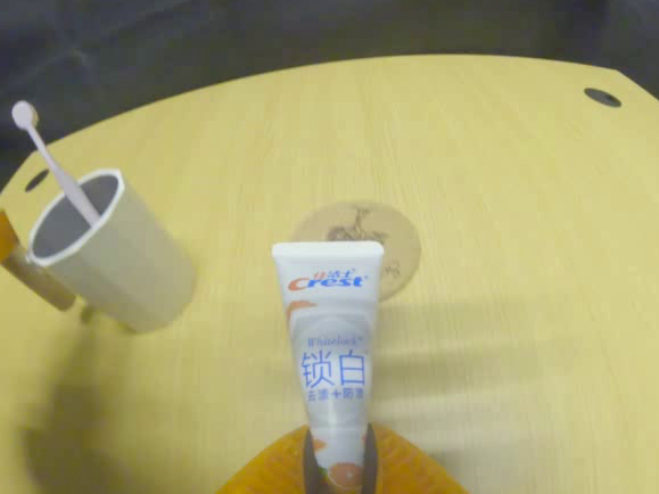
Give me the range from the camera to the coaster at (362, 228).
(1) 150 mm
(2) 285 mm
(2)
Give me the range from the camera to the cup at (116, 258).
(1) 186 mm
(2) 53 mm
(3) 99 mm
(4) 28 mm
(1)
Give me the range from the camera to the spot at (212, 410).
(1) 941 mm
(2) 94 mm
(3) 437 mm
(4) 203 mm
(4)
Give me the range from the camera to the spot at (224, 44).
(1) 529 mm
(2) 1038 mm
(1)
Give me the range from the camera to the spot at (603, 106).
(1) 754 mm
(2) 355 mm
(2)
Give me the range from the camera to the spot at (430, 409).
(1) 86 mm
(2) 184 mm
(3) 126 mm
(2)
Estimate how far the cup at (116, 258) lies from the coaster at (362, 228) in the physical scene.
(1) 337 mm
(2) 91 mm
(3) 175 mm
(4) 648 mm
(3)
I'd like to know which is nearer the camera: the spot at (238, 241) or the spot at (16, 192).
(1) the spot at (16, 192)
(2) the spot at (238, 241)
(2)
